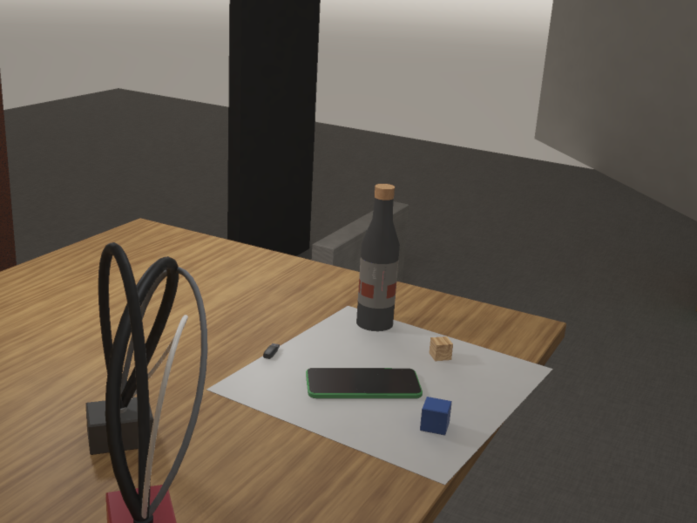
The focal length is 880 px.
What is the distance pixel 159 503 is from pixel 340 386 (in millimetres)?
420

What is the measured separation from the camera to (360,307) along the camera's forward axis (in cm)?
140.8

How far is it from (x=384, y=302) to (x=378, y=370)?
6.14 inches

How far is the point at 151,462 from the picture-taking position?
78.3 cm

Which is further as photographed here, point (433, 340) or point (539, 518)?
point (539, 518)

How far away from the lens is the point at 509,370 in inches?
51.46

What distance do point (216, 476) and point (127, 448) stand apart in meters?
0.120

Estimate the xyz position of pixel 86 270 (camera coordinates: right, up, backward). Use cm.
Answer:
(-46.7, -1.6, -157.6)

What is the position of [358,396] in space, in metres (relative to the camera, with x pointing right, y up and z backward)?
(0.014, -0.183, -1.202)

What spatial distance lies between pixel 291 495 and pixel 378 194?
0.517 meters

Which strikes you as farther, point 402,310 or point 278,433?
point 402,310

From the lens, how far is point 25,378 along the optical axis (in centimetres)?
120.6

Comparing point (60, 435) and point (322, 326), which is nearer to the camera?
point (60, 435)

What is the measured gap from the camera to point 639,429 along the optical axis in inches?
104.38

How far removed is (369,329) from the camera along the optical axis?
140.7 centimetres

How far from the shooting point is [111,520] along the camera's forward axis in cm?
83.3

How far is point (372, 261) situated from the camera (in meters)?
1.367
